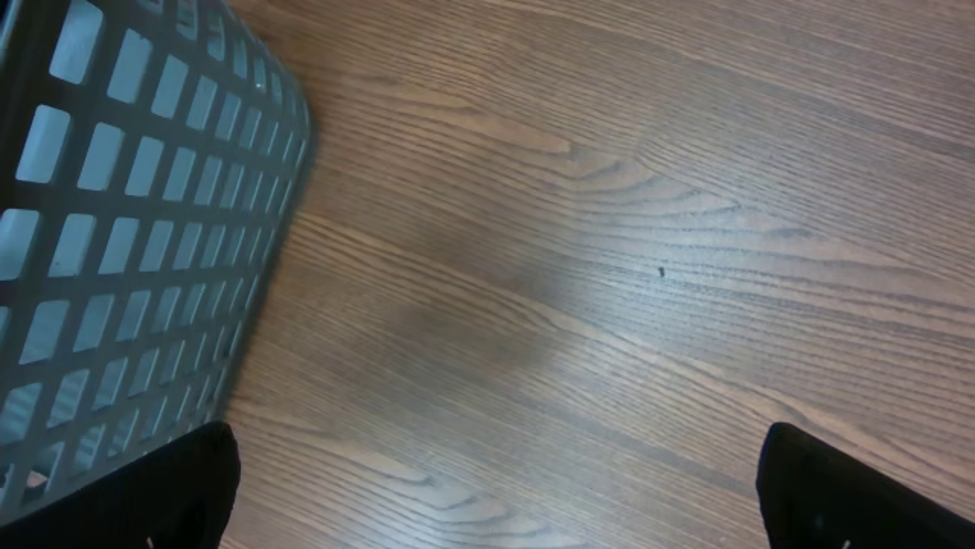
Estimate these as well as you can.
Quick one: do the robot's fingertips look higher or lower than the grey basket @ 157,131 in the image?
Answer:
Lower
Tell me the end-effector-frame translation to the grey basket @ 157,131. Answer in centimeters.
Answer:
Left 14.7 centimeters; up 3.4 centimeters; forward 15.3 centimeters
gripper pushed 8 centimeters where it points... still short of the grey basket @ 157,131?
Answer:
Yes
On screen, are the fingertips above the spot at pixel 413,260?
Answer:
No
